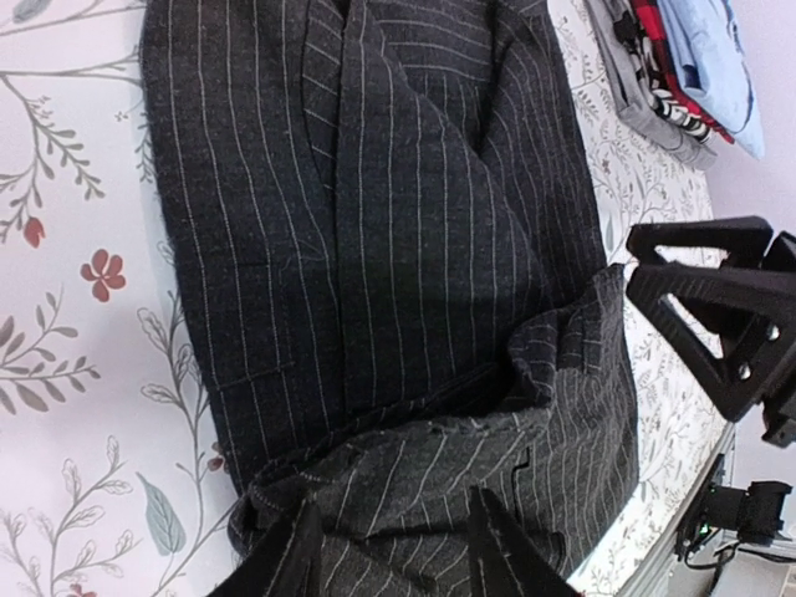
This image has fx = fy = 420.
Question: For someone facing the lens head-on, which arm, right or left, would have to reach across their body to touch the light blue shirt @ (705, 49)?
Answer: Right.

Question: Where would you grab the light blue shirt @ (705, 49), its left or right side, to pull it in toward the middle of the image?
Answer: Left.

